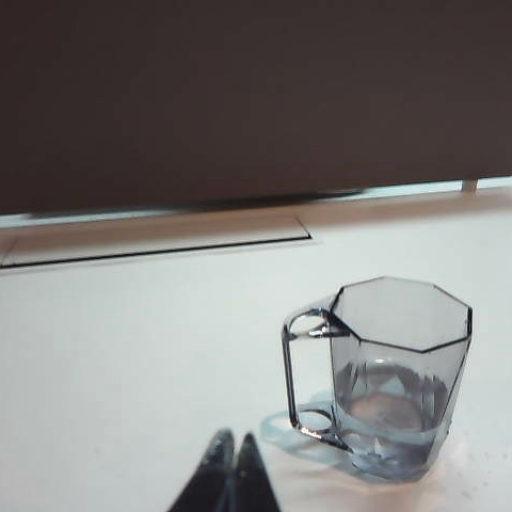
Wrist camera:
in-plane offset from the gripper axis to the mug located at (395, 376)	right by 66 millimeters, down by 97 millimeters
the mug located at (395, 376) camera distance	252 millimeters
